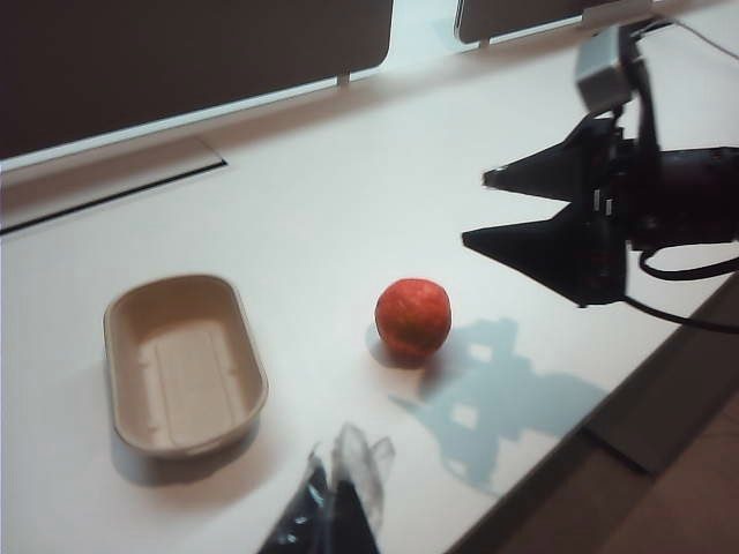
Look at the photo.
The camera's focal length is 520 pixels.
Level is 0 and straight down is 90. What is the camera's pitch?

About 42 degrees.

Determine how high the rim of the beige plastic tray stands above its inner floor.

About 2 inches.

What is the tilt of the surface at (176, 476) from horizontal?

About 0 degrees.

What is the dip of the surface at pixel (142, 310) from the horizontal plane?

About 72 degrees.

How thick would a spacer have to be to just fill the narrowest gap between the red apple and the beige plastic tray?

About 4 inches.

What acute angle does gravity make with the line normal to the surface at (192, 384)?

About 1 degree.

